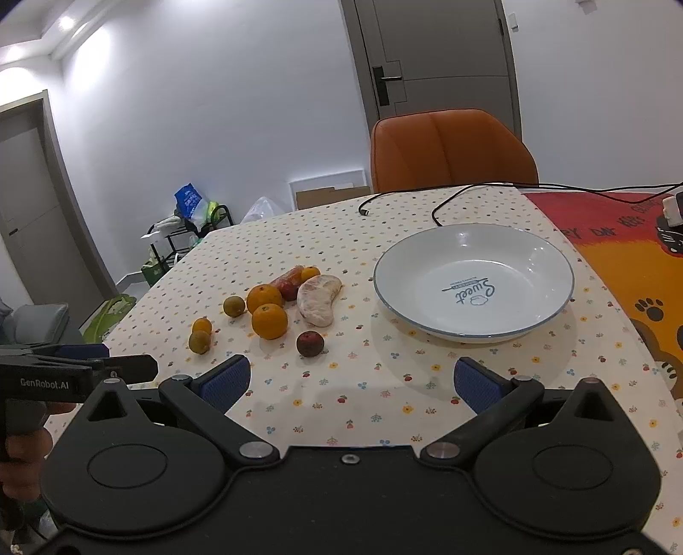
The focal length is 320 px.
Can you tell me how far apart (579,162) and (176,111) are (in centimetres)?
223.3

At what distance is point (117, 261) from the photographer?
7.566 ft

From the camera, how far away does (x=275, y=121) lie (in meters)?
1.646

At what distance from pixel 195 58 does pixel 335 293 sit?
1.981m

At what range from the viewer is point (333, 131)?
1.663 metres

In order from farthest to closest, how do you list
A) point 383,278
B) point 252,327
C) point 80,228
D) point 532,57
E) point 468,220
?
point 80,228
point 532,57
point 468,220
point 252,327
point 383,278

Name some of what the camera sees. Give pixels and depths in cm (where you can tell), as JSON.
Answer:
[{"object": "small dark-red round fruit", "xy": [310, 343], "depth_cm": 28.8}, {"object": "empty white blue-rimmed ceramic plate", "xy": [550, 308]}]

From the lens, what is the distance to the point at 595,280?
28.5 cm

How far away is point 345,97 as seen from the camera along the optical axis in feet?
5.084

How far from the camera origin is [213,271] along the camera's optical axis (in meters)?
0.508

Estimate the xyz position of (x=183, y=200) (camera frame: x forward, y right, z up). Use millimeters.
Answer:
(1749, -1045, 517)

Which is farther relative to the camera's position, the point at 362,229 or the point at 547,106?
the point at 547,106

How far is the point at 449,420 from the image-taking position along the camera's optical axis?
8.21 inches

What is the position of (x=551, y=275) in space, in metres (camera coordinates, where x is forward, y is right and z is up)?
(0.282, 0.206, 0.008)

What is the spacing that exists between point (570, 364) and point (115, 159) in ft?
8.956

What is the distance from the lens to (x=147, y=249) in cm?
220.7

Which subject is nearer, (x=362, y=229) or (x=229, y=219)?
(x=362, y=229)

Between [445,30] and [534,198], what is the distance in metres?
1.410
